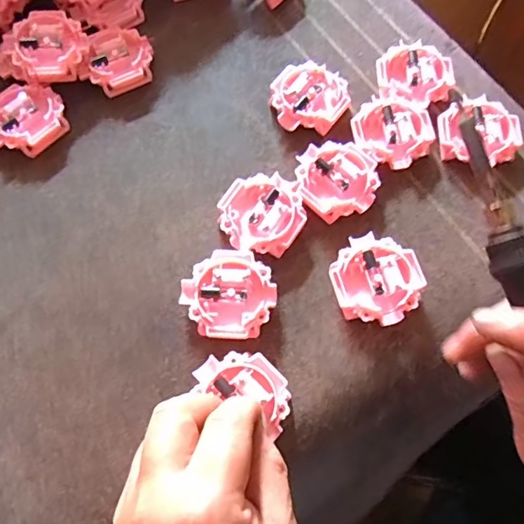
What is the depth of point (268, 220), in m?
0.305
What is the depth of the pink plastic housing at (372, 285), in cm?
29.5
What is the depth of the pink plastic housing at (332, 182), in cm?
32.0
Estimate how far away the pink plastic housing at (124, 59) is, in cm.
35.9
